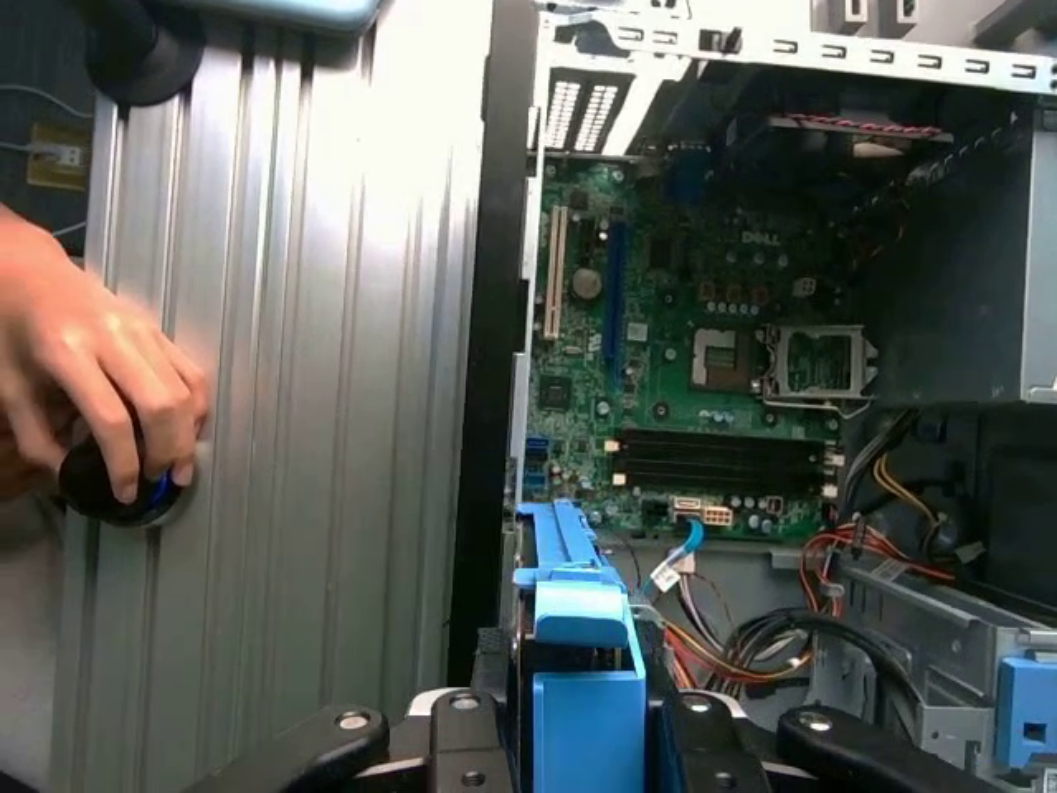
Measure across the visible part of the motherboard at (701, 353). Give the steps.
Physical span ≈ 21.5 cm
Edges: (690, 515), (713, 195)
Span in the image = √((713 - 690)² + (515 - 195)²) = 321 px
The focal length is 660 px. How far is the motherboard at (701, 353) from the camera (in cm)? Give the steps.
Distance = focal length · physical span / span in the image = 660 · 21.5 / 321 = 44.2 cm
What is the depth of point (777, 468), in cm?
43.4
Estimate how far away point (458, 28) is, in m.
0.449
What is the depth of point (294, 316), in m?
0.441
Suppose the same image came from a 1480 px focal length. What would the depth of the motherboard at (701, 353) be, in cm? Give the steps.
Distance = focal length · physical span / span in the image = 1480 · 21.5 / 321 = 99.1 cm
